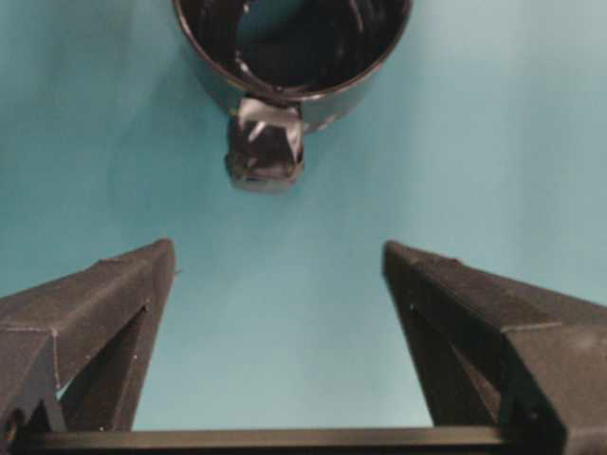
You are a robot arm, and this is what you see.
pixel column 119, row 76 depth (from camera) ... 23.1 centimetres.
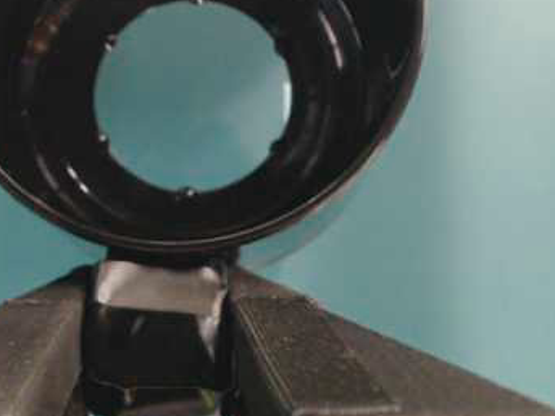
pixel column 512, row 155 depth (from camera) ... 23.9 centimetres.
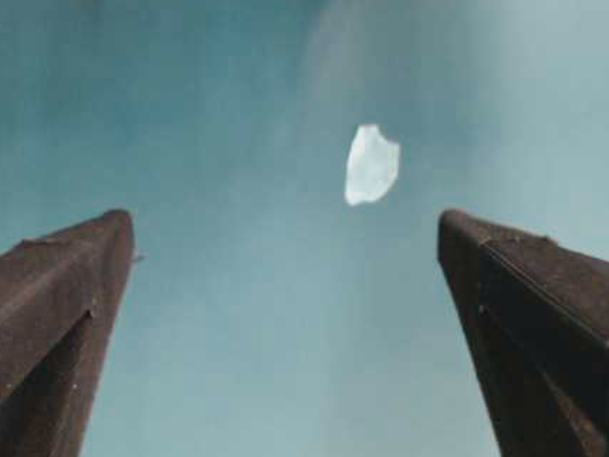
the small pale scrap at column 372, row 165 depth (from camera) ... 20.9 centimetres.
